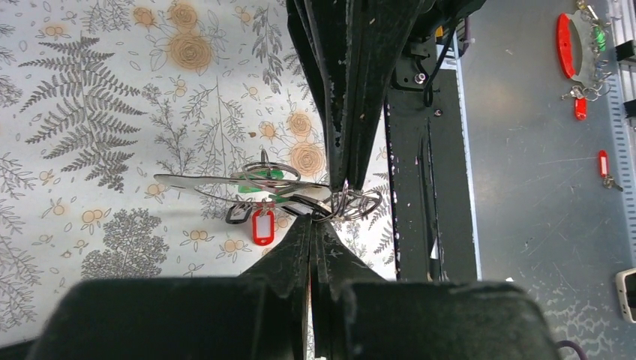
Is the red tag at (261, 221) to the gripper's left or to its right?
left
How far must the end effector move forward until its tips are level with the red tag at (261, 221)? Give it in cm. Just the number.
11.1
